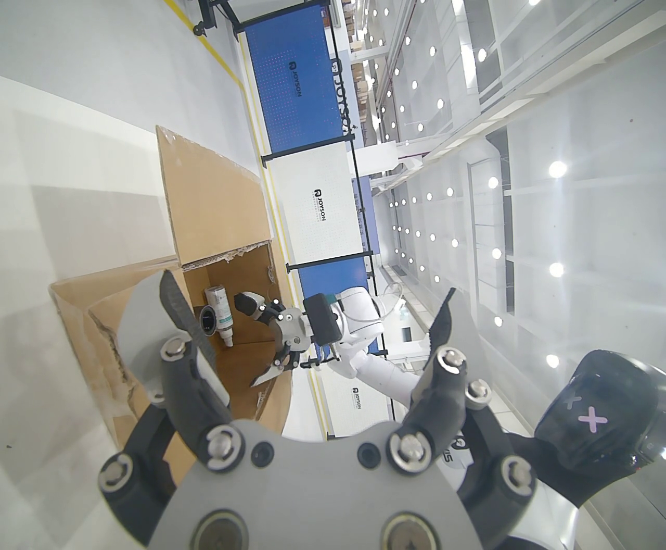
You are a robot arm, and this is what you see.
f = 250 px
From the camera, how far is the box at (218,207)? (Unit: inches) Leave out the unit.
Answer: 11.1
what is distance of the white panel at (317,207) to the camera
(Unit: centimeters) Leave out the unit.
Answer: 310.4
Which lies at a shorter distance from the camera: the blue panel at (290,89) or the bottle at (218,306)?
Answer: bottle
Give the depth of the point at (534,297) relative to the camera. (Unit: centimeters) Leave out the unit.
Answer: 427.5
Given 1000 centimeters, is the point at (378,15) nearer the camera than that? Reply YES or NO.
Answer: YES
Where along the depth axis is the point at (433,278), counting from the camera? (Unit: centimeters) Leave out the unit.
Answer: 707.6
